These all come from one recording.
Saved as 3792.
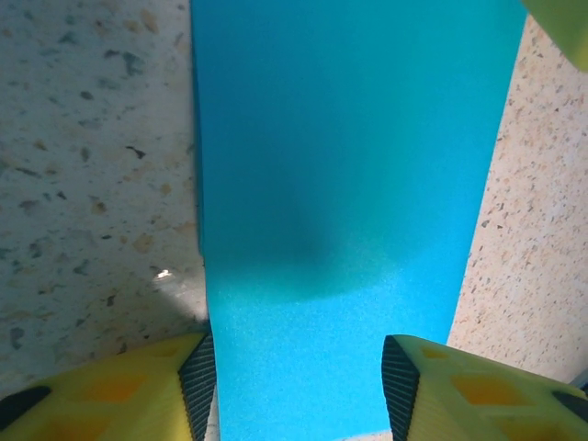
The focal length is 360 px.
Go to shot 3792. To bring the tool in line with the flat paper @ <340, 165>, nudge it right.
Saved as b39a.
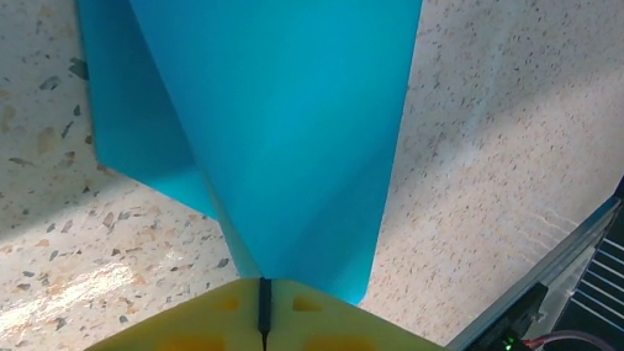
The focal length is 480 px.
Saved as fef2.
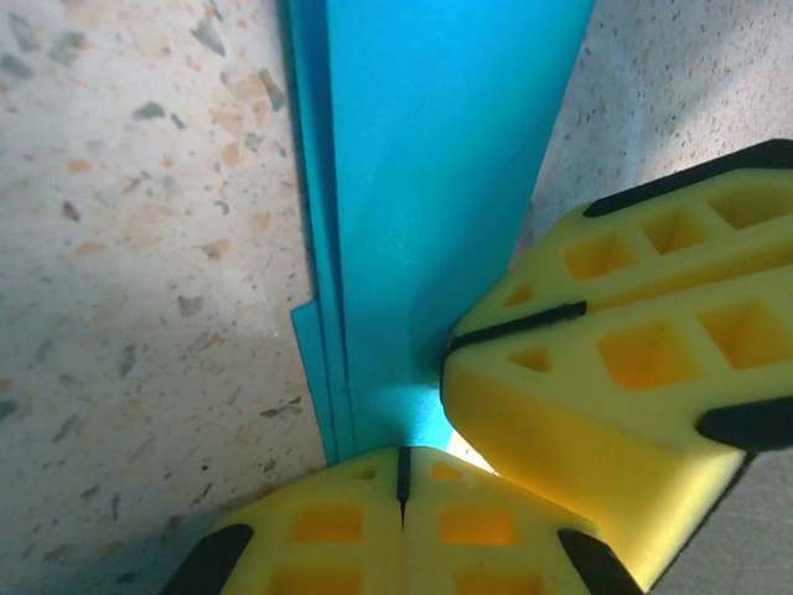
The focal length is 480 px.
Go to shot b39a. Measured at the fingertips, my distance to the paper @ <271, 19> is 6 cm.
